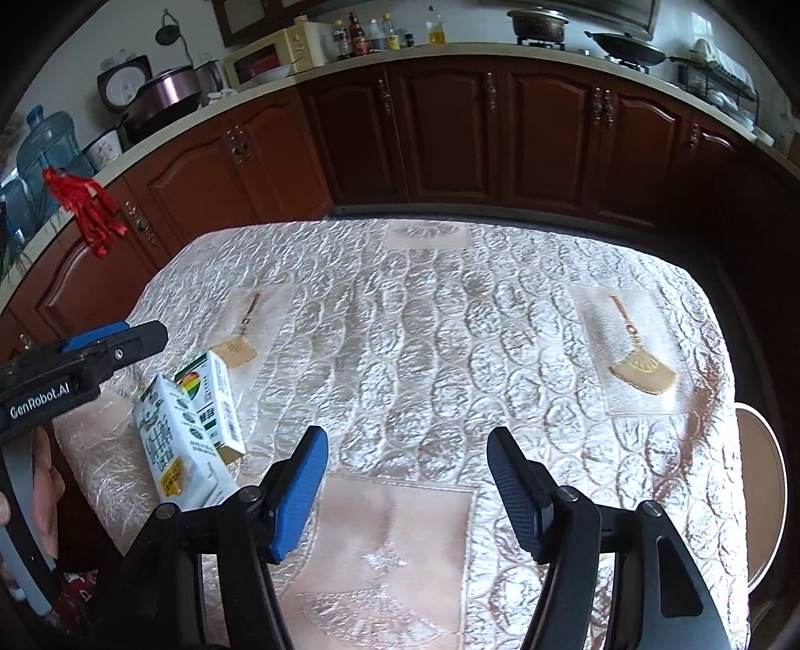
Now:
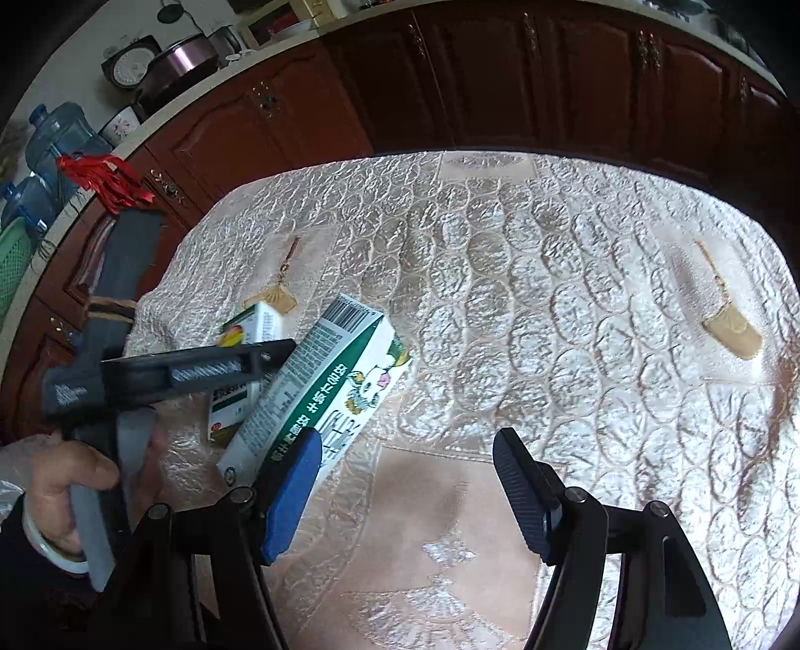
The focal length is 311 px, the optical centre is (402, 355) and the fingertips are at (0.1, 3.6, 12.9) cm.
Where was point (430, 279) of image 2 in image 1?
[369, 339]
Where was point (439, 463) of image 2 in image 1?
[373, 488]
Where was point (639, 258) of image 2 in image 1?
[553, 316]
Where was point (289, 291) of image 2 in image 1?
[250, 343]
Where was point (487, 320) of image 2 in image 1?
[415, 374]
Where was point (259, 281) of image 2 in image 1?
[223, 331]
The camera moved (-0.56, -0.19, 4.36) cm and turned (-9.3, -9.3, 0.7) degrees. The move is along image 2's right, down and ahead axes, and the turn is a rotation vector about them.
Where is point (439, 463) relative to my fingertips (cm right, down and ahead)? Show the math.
Match in image 1: (373, 488)
Lens distortion: too large to triangulate
Depth ≈ 15.5 cm
Right of the camera ≈ 2.0 cm
Down from the camera ≈ 5.7 cm
From the fingertips = (right, down, depth) − fingertips = (2.0, 5.7, 15.5) − (0.1, 3.6, 12.9) = (1.9, 2.1, 2.6) cm
Between the fingers? no
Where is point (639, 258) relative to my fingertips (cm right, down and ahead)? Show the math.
Match in image 1: (553, 316)
Lens distortion: too large to triangulate
Depth ≈ 16.9 cm
Right of the camera ≈ 17.4 cm
Down from the camera ≈ -7.1 cm
From the fingertips = (right, down, depth) − fingertips = (17.4, -7.1, 16.9) − (0.1, 3.6, 12.9) = (17.3, -10.7, 4.0) cm
Between the fingers? no
